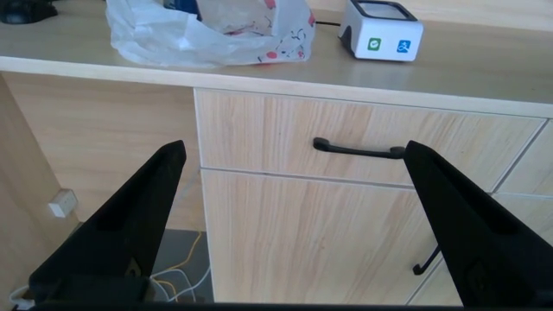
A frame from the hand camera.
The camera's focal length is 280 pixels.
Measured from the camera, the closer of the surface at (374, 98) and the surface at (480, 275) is the surface at (480, 275).
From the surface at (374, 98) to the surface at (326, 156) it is 4 in.
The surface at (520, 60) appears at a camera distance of 20 in.
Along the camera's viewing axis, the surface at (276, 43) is 14 in out.
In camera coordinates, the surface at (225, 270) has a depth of 24 in.
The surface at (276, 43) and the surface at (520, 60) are 18 in apart.
